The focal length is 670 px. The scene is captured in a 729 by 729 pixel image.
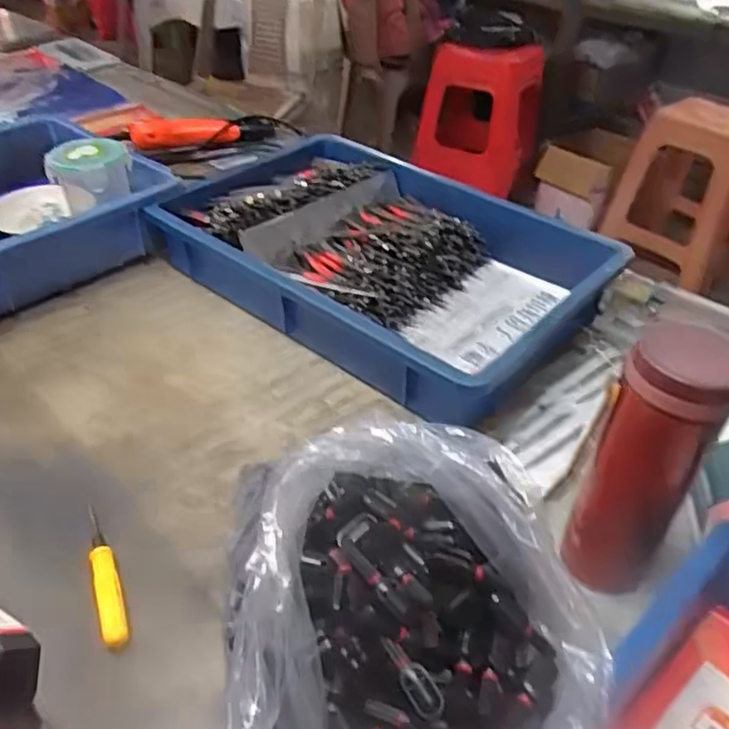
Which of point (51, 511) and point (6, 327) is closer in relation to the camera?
point (51, 511)

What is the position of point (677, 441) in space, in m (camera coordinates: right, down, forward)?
(0.173, 0.042, 0.366)

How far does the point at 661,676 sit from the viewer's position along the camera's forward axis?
15.82 inches

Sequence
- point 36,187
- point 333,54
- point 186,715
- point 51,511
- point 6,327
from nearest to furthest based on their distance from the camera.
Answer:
point 186,715, point 51,511, point 6,327, point 36,187, point 333,54

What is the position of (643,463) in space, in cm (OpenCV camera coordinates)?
(16.3, 5.8, 38.9)

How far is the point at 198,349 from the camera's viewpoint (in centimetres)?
63.8

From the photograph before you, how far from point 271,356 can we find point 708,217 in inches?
63.18

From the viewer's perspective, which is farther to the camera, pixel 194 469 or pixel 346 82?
pixel 346 82

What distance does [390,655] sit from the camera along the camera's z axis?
1.001 ft

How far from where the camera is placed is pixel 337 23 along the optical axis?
2.328 metres

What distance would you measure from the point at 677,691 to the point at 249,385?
1.297ft

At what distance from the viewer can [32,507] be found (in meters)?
0.491

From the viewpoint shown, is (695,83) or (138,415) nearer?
(138,415)

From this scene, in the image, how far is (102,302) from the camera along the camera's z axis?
674 mm

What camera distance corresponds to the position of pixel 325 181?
0.761 m

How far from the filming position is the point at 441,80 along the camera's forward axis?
79.06 inches

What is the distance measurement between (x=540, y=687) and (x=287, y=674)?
0.392ft

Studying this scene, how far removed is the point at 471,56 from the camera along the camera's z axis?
196.5cm

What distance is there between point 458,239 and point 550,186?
1.514 meters

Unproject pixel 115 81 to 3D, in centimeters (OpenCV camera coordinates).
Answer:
(-45.3, -51.6, 121.3)

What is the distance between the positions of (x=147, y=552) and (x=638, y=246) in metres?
1.727

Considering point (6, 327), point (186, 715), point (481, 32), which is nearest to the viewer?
point (186, 715)

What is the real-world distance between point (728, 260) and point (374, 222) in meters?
1.717
